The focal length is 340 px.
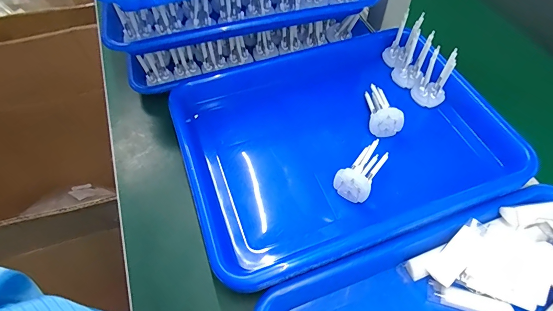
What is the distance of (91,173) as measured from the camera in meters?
0.904

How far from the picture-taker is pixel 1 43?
0.590 meters

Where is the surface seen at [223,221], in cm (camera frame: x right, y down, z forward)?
(-5.0, 6.3, 32.8)

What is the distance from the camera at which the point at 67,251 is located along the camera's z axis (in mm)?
572

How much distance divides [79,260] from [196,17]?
45.8 centimetres

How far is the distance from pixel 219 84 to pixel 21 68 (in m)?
0.489

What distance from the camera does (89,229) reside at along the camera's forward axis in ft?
1.871

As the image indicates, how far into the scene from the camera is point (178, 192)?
1.251 ft

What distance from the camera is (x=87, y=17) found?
0.622 meters

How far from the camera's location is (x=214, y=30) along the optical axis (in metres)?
0.391

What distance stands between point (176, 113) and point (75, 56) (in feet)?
1.399

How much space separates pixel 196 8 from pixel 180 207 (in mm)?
226

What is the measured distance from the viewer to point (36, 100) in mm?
732

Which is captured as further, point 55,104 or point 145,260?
point 55,104

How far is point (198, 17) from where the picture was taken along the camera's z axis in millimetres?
403

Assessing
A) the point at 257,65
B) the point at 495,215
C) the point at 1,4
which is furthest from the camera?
the point at 1,4

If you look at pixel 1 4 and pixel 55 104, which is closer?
pixel 55 104

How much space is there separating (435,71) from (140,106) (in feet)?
1.197

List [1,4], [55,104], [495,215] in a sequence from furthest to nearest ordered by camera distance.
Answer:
[1,4] → [55,104] → [495,215]

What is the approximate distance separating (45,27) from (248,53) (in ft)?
1.267

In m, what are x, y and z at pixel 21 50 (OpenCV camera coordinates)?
(-0.458, -0.189, 0.618)

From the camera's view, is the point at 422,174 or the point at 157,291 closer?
the point at 157,291

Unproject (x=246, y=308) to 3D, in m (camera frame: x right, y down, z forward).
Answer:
(-0.028, 0.140, 0.315)
